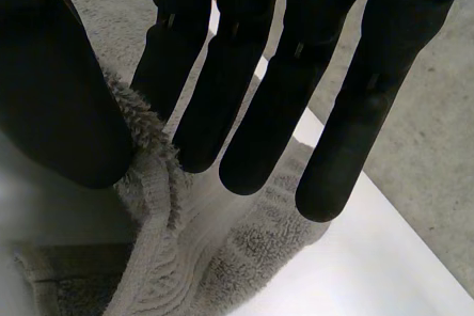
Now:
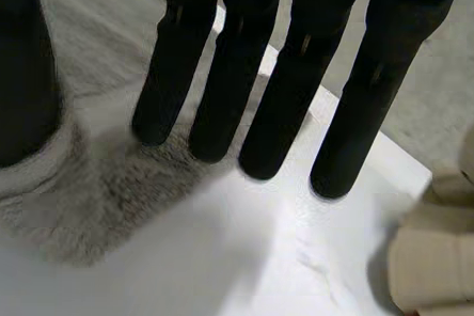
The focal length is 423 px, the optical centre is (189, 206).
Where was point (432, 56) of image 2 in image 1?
out of view
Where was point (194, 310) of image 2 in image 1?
out of view
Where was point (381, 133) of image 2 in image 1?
[453, 278]
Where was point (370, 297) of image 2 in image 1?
out of view
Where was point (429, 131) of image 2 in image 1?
out of view
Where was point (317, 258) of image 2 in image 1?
out of view
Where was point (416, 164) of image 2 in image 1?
out of view
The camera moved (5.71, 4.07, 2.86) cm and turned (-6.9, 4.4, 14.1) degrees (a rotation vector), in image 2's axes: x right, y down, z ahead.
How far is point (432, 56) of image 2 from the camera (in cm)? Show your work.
Match in image 1: out of view, so can't triangulate
Depth ≈ 49.2 cm
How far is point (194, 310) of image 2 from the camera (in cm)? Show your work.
Match in image 1: out of view, so can't triangulate
Depth ≈ 16.4 cm
